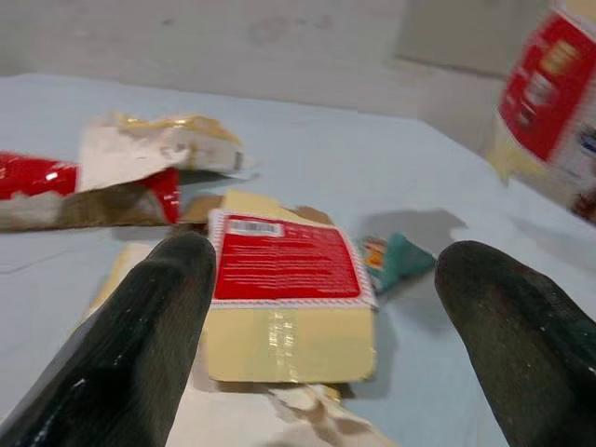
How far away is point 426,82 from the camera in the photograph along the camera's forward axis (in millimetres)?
825

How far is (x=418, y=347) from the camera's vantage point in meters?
0.199

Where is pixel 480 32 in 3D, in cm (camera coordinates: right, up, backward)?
(37.3, 40.3, -79.7)

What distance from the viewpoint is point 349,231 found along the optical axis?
30.1cm

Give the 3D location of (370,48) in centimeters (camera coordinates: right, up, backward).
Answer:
(14.0, 37.0, -80.2)

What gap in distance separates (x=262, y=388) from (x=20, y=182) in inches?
7.93

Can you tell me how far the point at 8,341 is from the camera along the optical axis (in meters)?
0.162

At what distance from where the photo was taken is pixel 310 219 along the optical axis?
276 millimetres

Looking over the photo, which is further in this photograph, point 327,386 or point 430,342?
point 430,342

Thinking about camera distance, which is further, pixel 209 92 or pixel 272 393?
pixel 209 92

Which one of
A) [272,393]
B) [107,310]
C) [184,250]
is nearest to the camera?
[107,310]

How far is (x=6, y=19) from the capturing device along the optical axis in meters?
0.802

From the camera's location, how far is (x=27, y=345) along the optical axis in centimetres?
16.1

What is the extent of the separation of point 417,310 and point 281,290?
89 millimetres

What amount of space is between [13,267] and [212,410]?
0.145m

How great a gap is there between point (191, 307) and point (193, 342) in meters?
0.010

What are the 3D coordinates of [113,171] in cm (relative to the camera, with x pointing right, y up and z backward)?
(-12.6, 3.4, -24.8)

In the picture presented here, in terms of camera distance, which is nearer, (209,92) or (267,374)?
(267,374)

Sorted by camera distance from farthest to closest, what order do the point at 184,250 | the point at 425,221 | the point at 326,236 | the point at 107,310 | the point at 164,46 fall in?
the point at 164,46, the point at 425,221, the point at 326,236, the point at 184,250, the point at 107,310

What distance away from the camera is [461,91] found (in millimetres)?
836

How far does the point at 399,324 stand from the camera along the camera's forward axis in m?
0.213

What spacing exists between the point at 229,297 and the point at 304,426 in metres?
0.068

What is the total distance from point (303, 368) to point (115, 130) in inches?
9.35
